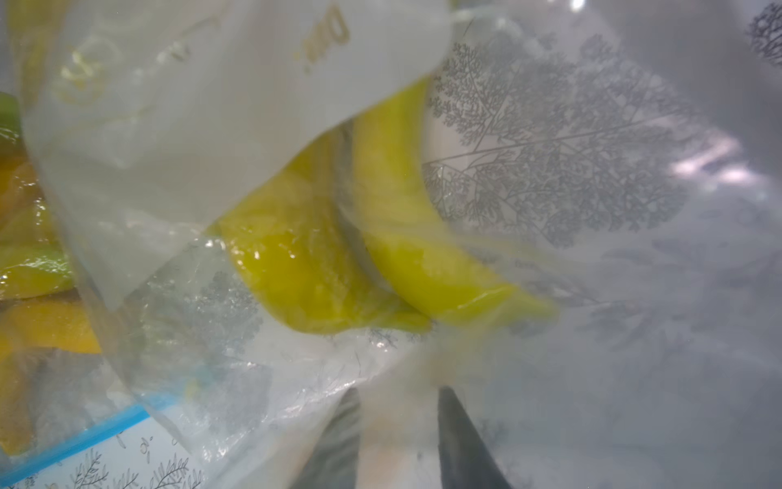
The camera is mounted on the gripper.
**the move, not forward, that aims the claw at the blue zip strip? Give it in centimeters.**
left: 18; down: 9

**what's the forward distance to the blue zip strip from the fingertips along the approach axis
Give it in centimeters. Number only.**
5

